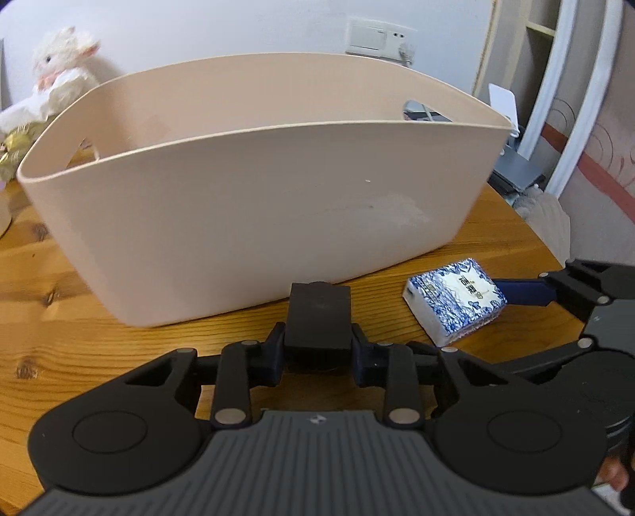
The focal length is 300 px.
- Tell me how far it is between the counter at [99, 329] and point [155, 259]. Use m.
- 0.101 metres
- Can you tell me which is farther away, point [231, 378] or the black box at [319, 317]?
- the black box at [319, 317]
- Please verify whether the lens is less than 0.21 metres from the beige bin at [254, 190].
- yes
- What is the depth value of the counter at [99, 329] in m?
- 0.151 metres
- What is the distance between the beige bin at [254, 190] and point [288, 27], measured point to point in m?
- 0.559 metres
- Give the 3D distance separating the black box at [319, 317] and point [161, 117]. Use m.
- 0.233 metres
